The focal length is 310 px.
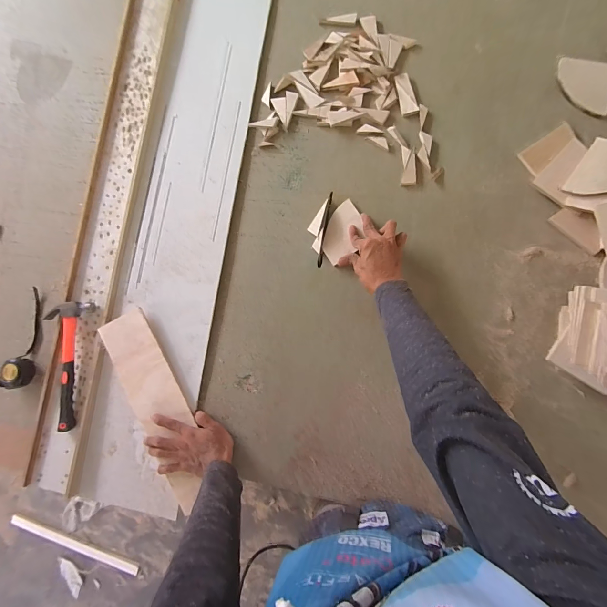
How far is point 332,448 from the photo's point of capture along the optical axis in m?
0.594

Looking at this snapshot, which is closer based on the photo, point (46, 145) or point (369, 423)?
point (369, 423)

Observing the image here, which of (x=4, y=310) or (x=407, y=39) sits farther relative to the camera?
(x=4, y=310)

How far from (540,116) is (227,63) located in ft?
2.113

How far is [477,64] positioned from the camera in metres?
0.631

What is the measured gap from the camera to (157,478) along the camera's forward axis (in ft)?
2.059

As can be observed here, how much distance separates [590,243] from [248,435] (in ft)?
2.385

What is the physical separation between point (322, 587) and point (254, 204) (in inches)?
24.70

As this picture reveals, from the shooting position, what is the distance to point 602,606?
0.181 metres

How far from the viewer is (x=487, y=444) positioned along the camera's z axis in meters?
0.292

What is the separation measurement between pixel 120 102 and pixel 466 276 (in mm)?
822

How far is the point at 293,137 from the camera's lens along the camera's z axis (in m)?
0.673

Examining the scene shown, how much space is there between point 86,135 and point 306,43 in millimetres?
536

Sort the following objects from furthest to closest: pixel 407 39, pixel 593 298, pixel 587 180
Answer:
pixel 407 39 → pixel 587 180 → pixel 593 298

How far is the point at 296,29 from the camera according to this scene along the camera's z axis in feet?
2.264

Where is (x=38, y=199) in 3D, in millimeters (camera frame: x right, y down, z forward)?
(-613, -240, 741)

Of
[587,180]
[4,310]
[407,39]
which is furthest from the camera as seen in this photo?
[4,310]

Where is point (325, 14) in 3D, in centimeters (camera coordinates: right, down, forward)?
(4.8, -61.5, 68.6)

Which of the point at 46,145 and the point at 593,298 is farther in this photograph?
the point at 46,145

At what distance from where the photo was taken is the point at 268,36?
0.704m

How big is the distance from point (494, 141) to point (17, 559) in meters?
2.509

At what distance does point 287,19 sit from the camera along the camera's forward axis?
0.697 m

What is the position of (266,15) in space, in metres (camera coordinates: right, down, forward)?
(-0.081, -0.632, 0.710)
